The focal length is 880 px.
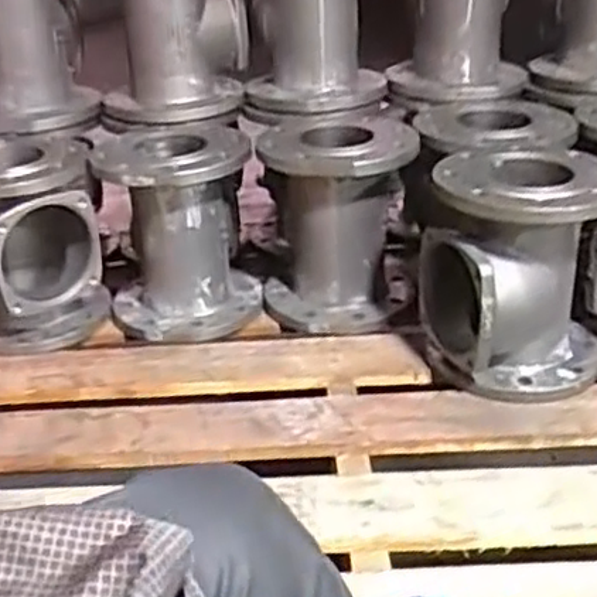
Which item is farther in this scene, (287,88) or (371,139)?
(287,88)

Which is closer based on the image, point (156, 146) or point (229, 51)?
point (156, 146)

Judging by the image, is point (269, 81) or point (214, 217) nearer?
point (214, 217)

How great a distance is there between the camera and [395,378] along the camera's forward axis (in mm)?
1112

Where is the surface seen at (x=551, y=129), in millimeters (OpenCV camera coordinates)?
(322, -216, 1144)

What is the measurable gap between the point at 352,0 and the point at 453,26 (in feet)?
0.519

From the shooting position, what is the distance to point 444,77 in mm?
1285

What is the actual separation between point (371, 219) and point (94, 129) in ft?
1.445

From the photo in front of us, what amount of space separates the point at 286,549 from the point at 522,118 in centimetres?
95.7

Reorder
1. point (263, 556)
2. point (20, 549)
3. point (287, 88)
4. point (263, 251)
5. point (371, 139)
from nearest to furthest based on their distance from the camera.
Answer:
point (20, 549) → point (263, 556) → point (371, 139) → point (287, 88) → point (263, 251)

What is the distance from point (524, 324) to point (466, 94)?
39.5 centimetres

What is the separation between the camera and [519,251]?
992 millimetres

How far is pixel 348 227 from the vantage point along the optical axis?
3.807ft

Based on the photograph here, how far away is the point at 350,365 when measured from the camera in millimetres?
1146

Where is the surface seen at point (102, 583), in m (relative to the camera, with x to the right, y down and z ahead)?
(-0.060, 0.087, 0.267)

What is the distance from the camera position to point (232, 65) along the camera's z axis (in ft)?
4.422

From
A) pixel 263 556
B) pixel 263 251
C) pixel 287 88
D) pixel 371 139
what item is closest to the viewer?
pixel 263 556

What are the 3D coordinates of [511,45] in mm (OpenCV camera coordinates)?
(335, -398, 1411)

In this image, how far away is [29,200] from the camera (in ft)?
3.564

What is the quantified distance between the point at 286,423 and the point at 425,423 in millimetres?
159

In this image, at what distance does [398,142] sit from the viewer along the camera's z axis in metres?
1.103

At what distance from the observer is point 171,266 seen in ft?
3.901

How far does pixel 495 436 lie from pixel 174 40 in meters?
0.682
